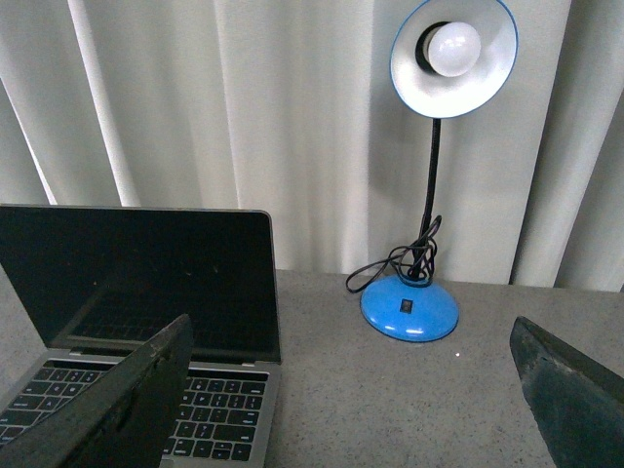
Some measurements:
**Q: in the end effector's frame, how should the end effector translate to align with the desk lamp?
A. right 0.12 metres; up 0.03 metres B. left 0.12 metres; up 0.03 metres C. right 0.12 metres; down 0.03 metres D. left 0.12 metres; down 0.03 metres**
A.

**Does the TCP fall short of the desk lamp after 0.7 metres along its heading?
A. Yes B. No**
B.

